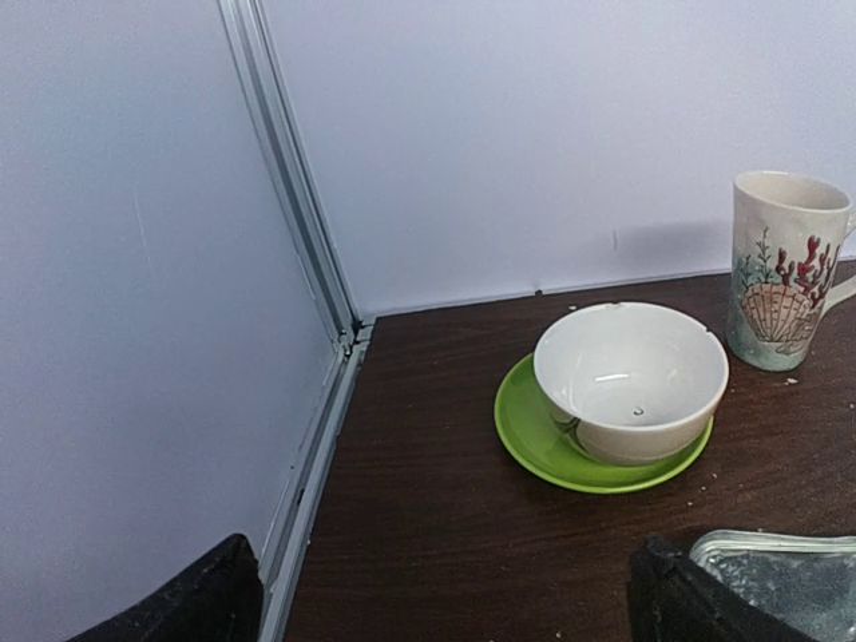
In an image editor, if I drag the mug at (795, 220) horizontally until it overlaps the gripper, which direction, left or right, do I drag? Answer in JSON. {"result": "left"}
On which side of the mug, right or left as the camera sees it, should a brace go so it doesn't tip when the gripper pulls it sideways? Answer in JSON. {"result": "left"}
